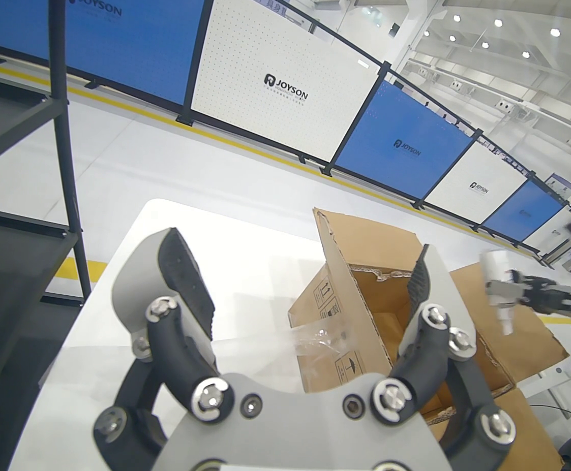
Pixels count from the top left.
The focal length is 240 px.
Q1. Could you estimate how far point <548, 119> is from the camera, in m? A rough figure will do. Answer in a sentence.
A1. The camera's distance to point <548, 119> comes out to 3.8 m.

Q2. Check whether the distance from the camera to point <263, 73> is below 1 m. Yes or no?
A2. no

Q3. What depth would a depth sensor at the camera report for point <395, 161>, in m? A rough figure will do. Answer in a sentence.
A3. From the lens, point <395, 161> is about 2.6 m away.

Q4. How far away does point <472, 174> sit from the point where this was shot, in m? A rough figure will do. Answer in a sentence.
A4. The camera sees point <472, 174> at a depth of 2.7 m.

Q5. In this picture, how far from the camera is point <455, 2>, in m? A rough figure will do. Answer in a sentence.
A5. The image puts point <455, 2> at a depth of 4.1 m.

